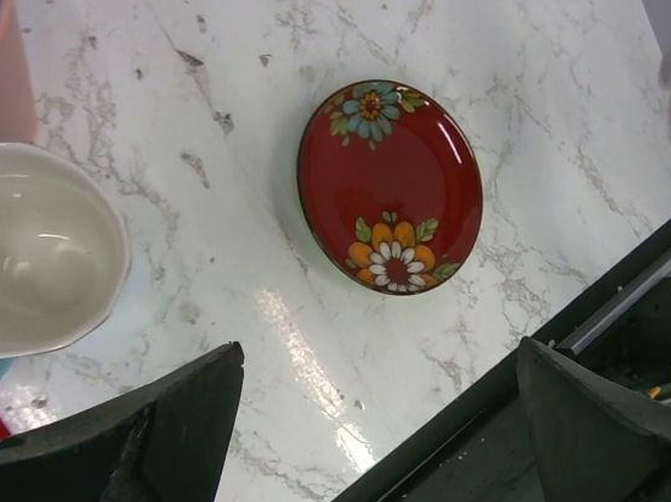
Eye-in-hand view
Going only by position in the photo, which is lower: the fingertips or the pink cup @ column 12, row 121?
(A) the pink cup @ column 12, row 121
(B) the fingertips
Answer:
(B)
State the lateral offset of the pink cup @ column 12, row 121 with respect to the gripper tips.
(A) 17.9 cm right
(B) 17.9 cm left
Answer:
(B)
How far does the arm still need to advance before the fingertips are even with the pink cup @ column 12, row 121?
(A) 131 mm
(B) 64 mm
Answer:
(A)
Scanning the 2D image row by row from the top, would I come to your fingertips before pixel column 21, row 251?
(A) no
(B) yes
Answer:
(A)
